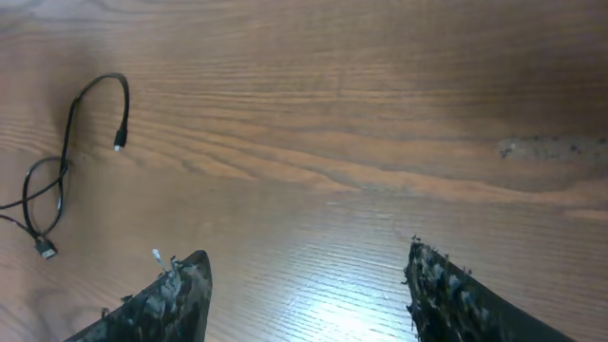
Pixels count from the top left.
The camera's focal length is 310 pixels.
the spot at pixel <53, 100> or the spot at pixel <528, 181> farther away = spot at pixel <53, 100>
range to the spot at pixel <251, 33> (cm) = 33
the spot at pixel <218, 113>/the spot at pixel <534, 247> closer to camera = spot at pixel <534, 247>
range the spot at pixel <123, 267> to the spot at pixel <276, 249> (cm) = 22
lens-to-spot at pixel <276, 249> distance (cm) = 29
est. distance the spot at pixel <53, 100> to the spot at pixel <218, 113> (cm) = 34
